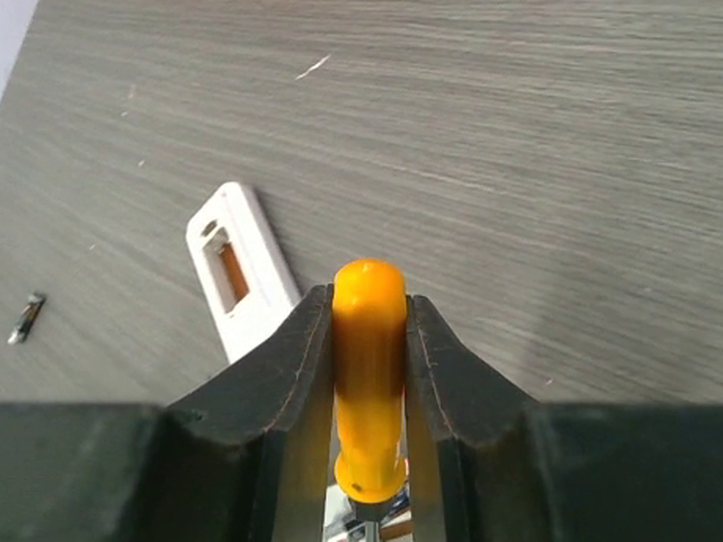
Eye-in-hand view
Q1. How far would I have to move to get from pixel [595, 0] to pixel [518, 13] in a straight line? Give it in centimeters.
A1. approximately 3.4cm

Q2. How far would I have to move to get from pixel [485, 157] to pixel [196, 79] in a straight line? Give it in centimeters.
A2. approximately 23.2cm

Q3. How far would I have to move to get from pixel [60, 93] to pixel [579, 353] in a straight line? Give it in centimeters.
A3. approximately 49.3cm

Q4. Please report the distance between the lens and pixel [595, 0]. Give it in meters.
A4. approximately 0.243m

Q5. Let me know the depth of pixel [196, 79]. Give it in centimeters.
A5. approximately 40.7cm

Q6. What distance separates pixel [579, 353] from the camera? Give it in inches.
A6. approximately 8.9in

